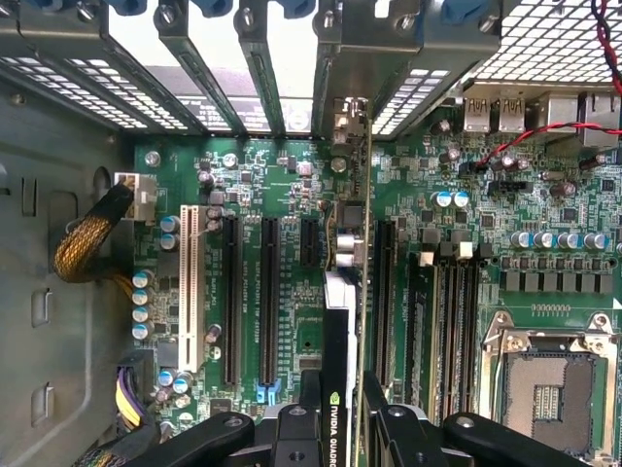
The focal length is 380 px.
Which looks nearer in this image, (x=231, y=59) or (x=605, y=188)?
(x=231, y=59)

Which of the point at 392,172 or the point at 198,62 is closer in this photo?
the point at 198,62

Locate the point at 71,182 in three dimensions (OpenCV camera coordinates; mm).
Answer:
(-103, -24, 163)

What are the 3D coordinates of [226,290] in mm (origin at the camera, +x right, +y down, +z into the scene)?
(-45, 28, 208)

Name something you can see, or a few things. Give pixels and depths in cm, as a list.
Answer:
- CPU socket [543, 390]: 21.2 cm
- gpu [340, 322]: 13.8 cm

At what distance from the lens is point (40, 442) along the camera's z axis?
0.149 m

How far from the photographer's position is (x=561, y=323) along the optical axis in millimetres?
212

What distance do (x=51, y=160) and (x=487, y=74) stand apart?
185 millimetres

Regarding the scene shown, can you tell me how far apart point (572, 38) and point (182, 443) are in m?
0.176

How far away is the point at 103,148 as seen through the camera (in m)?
0.188

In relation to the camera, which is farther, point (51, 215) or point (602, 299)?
point (602, 299)

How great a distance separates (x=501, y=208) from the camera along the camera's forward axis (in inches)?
8.26

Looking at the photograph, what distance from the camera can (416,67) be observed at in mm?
109

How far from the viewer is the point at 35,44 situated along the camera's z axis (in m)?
0.099

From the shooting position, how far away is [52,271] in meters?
0.154

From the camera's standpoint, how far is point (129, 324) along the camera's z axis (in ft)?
0.681

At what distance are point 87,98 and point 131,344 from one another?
0.128 meters

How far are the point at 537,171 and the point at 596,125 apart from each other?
59mm
